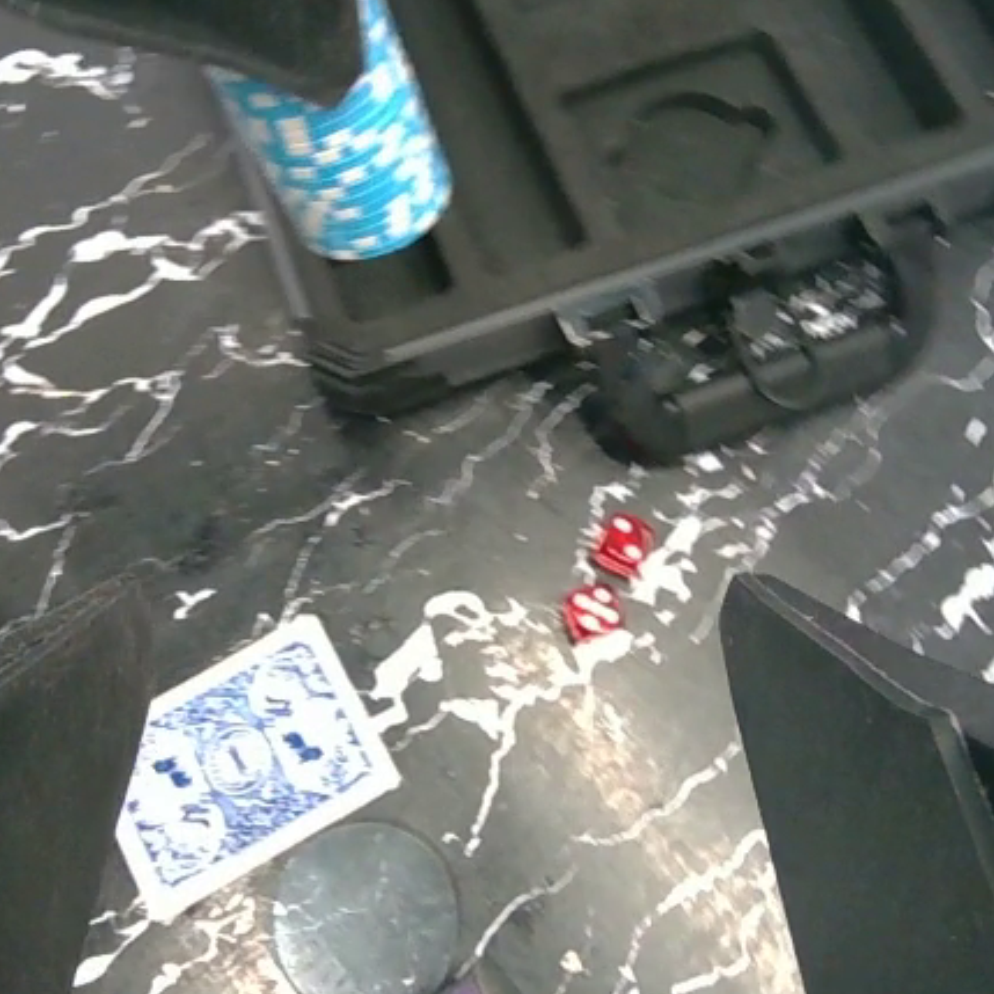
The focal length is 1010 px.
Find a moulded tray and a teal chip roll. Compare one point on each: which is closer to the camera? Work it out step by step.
Moulded tray: pixel (728, 72), depth ≈ 39.9 cm
Teal chip roll: pixel (353, 158), depth ≈ 21.8 cm
Compare the depths: 21.8 < 39.9
Answer: teal chip roll
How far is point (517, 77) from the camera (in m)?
0.39
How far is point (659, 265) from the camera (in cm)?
35.9
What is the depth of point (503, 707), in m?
0.36
